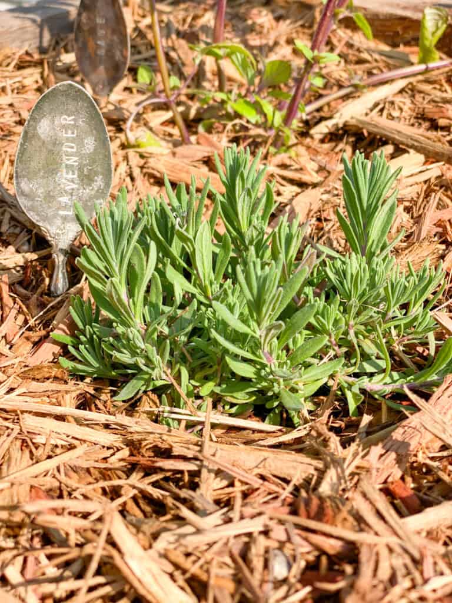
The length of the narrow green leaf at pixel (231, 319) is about 2.0 centimetres.
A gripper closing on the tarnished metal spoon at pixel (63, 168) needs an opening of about 4.3 centimetres.
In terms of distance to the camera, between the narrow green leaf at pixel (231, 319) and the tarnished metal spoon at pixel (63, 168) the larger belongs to the tarnished metal spoon.
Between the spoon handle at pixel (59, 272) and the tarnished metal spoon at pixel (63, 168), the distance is 4.7 centimetres.
